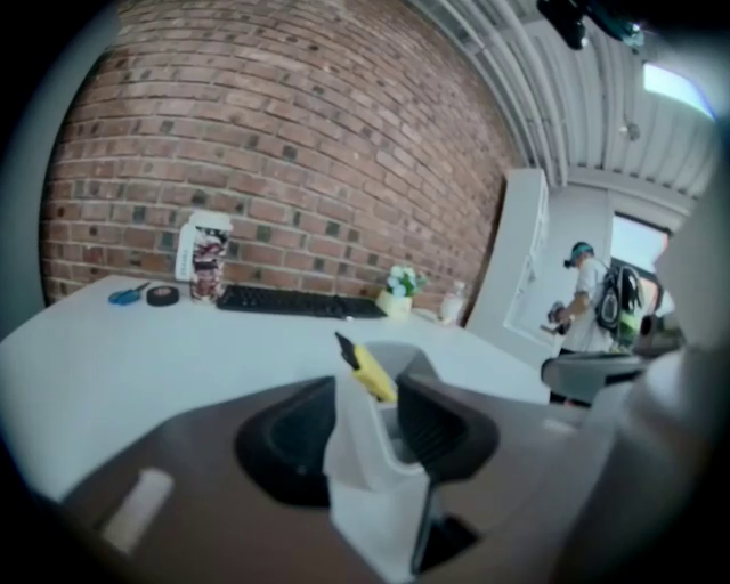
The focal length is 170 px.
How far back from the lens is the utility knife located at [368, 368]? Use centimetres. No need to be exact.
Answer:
12 centimetres.
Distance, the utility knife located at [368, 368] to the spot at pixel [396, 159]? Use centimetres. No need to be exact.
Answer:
67 centimetres.
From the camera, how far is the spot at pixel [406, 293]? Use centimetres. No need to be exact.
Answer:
54 centimetres.
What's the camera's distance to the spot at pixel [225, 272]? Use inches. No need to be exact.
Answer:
15 inches.
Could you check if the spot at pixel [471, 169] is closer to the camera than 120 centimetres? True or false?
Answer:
True.
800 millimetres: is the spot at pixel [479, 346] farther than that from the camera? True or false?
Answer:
False.
